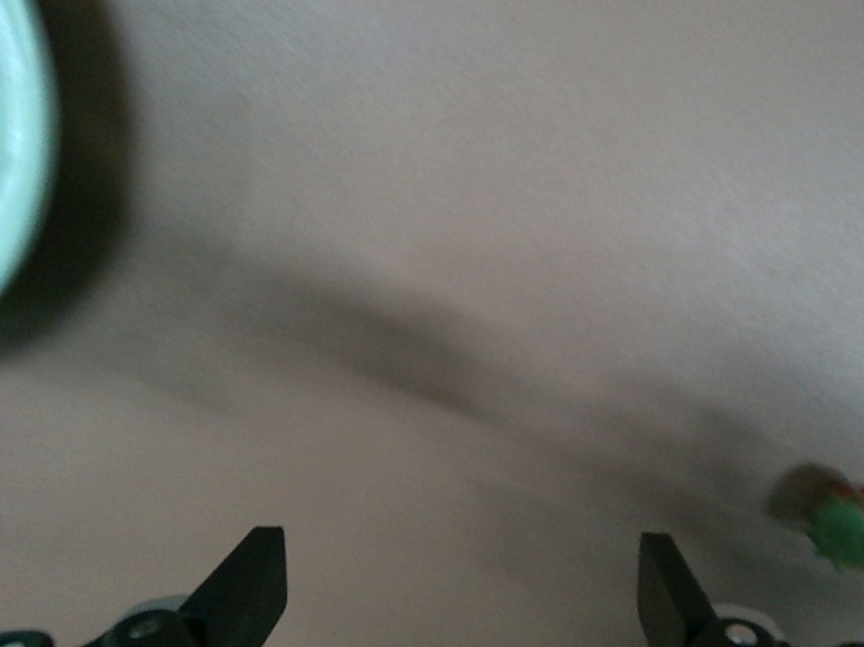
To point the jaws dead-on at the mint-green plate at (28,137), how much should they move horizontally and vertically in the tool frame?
Move the gripper 12.9 cm to the left and 12.0 cm up.

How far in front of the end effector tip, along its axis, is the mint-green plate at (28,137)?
Around 2.2 cm to go.

